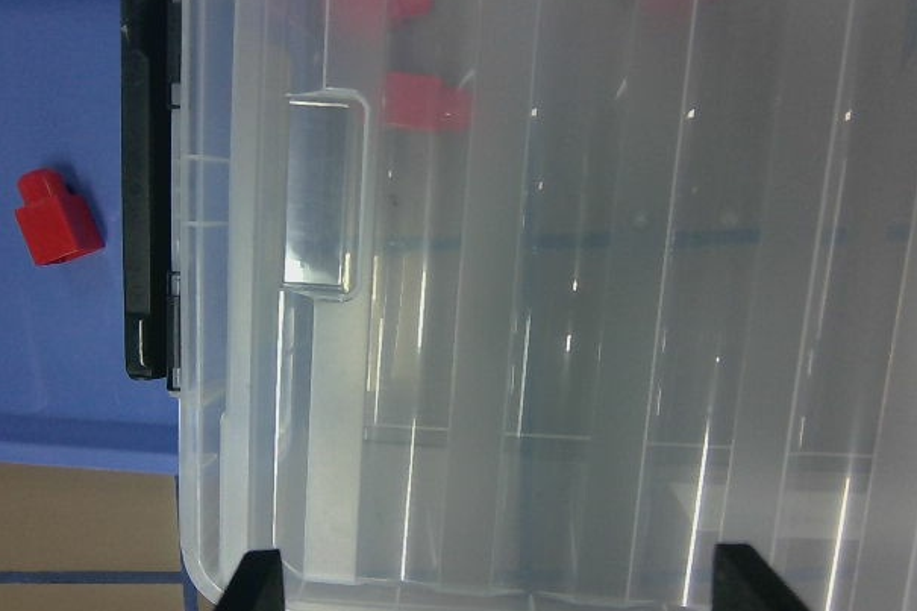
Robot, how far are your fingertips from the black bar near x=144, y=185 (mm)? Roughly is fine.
231 mm

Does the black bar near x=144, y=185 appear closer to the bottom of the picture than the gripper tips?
no

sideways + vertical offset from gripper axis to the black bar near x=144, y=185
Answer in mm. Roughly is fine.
left 142 mm, up 94 mm

